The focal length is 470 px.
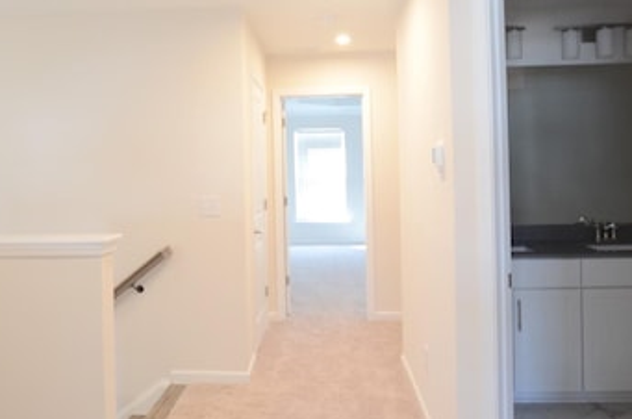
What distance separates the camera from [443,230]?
2292mm

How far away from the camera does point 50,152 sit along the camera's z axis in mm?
3243

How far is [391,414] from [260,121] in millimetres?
2504

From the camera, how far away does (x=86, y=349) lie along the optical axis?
219 cm

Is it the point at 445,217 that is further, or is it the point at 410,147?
the point at 410,147

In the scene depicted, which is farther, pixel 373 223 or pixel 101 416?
pixel 373 223

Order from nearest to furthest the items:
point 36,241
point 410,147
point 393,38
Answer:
1. point 36,241
2. point 410,147
3. point 393,38

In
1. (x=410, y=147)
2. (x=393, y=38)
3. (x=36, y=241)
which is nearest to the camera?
(x=36, y=241)

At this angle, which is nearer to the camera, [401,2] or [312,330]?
[401,2]

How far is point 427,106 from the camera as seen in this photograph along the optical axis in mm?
2566

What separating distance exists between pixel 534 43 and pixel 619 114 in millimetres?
838

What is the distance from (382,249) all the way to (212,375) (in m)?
2.11

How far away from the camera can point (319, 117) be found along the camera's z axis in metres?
9.37

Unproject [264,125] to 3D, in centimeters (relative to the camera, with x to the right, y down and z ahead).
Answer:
(-51, -81, 431)

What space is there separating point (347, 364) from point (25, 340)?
2.27m

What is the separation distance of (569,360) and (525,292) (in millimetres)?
486

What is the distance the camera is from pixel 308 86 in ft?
15.3

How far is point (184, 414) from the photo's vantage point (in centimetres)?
293

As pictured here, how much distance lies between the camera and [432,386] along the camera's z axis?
2648 millimetres

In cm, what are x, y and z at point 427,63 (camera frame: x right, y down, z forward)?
(59, -80, 254)

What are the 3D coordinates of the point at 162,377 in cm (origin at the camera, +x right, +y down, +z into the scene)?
(-112, 118, 337)

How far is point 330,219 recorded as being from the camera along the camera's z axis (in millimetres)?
9683

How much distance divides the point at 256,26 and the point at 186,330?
2396 mm
